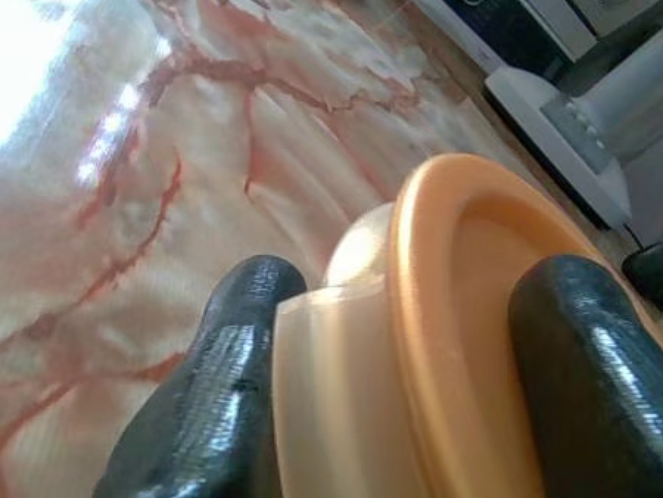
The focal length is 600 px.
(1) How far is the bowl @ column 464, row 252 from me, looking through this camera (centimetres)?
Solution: 9.8 centimetres
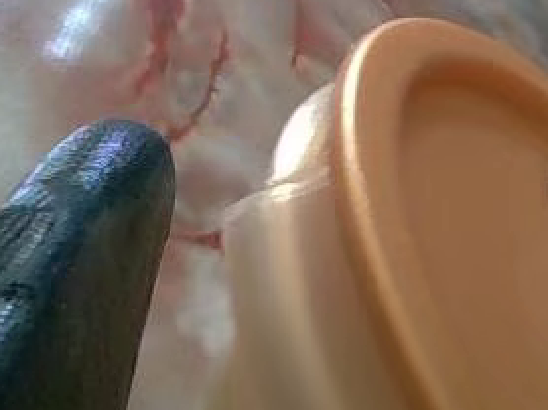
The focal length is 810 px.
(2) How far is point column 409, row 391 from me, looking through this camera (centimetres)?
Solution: 8.5 centimetres
